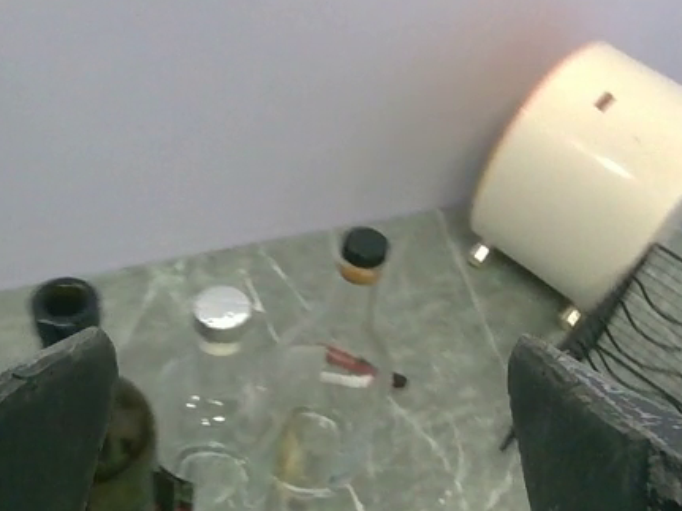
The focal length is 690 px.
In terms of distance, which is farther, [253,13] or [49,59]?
[253,13]

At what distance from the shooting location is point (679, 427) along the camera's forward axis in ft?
0.30

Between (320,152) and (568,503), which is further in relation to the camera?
(320,152)

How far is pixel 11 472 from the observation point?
101 millimetres

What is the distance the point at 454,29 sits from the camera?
69.5 centimetres

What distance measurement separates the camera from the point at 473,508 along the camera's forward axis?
0.58 meters

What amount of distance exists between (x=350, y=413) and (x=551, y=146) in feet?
1.07

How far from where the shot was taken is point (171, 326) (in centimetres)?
66.1

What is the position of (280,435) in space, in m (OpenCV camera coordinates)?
(-0.044, 0.133, 0.503)

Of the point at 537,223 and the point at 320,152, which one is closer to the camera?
the point at 537,223

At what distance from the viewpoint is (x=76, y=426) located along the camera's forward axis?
0.13 m

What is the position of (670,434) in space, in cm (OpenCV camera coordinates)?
(4.3, 2.3, 8.9)

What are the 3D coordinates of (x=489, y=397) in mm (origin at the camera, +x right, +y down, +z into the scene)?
(146, 139, 667)

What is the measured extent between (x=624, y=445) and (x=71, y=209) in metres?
0.63

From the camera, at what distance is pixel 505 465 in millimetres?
615

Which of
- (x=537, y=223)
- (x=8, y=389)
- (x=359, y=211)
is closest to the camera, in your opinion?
(x=8, y=389)

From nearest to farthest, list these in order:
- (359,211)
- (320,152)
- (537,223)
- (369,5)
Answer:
(369,5) < (537,223) < (320,152) < (359,211)

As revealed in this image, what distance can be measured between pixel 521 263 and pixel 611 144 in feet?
0.60

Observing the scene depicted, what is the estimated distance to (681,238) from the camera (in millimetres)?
919

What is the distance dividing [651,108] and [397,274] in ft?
1.00

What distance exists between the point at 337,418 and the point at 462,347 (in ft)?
0.84

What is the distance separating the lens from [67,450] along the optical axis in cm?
12.1

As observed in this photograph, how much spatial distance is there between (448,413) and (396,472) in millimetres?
85
